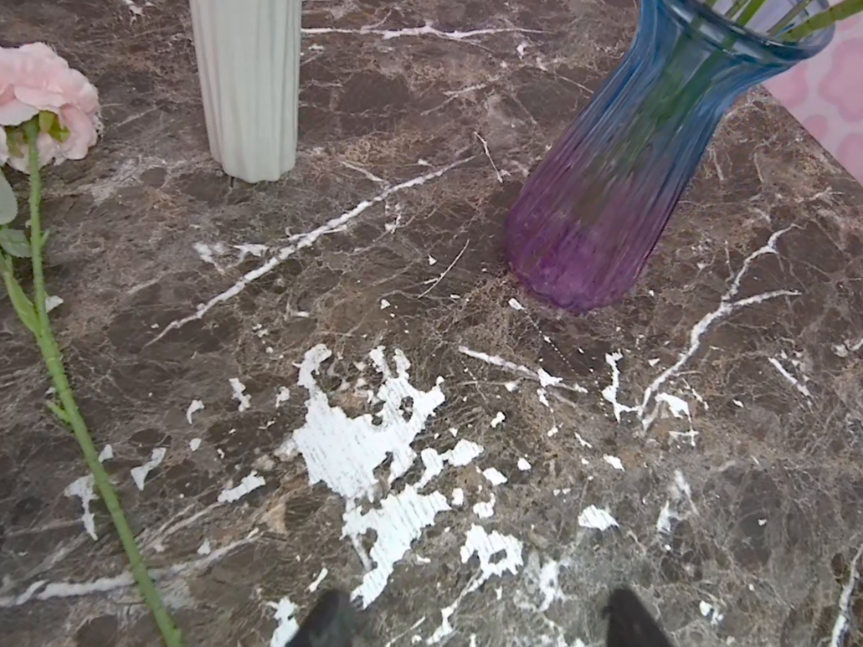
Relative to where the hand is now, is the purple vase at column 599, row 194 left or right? right
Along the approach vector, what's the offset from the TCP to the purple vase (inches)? 10.5
